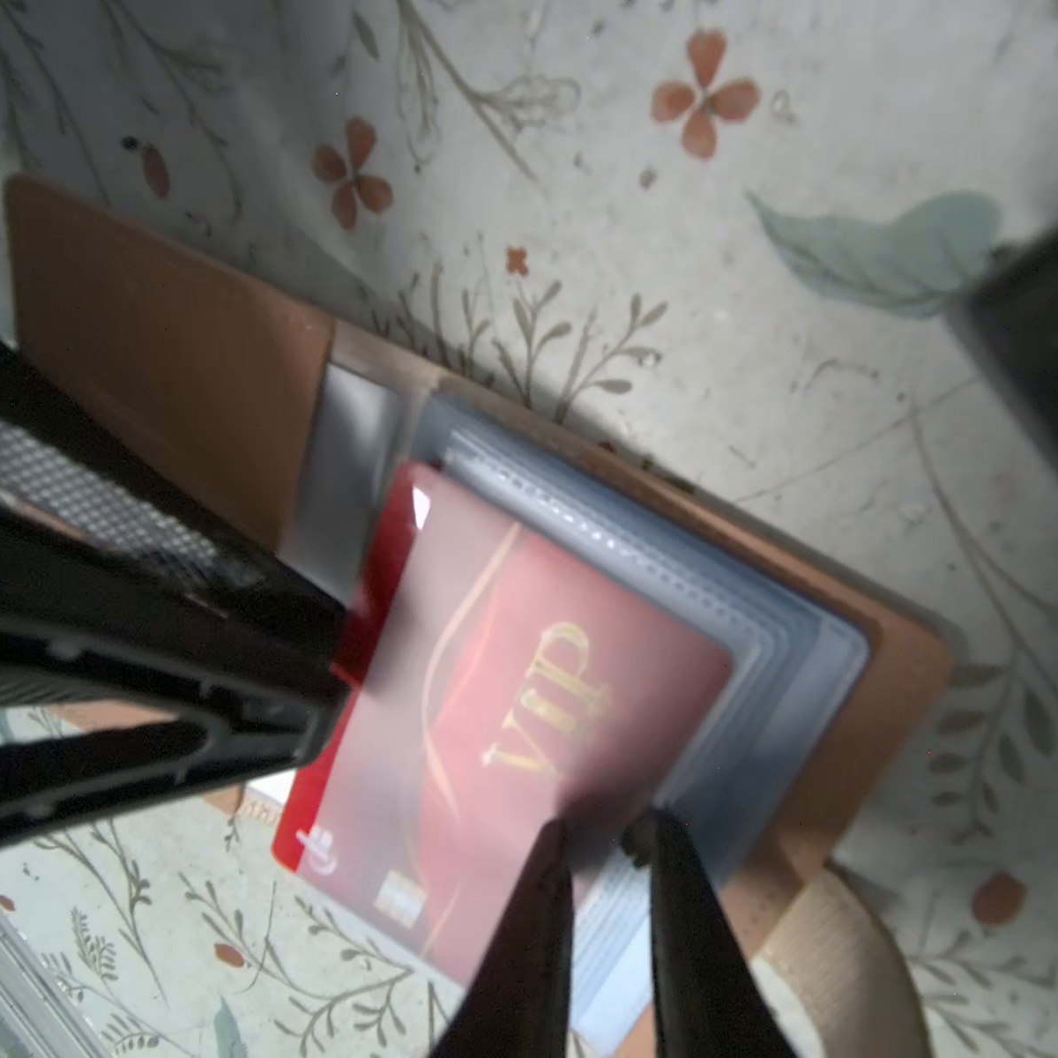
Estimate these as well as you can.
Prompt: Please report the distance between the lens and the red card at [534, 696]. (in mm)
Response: 92 millimetres

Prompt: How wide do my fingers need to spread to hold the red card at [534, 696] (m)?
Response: 0.053 metres

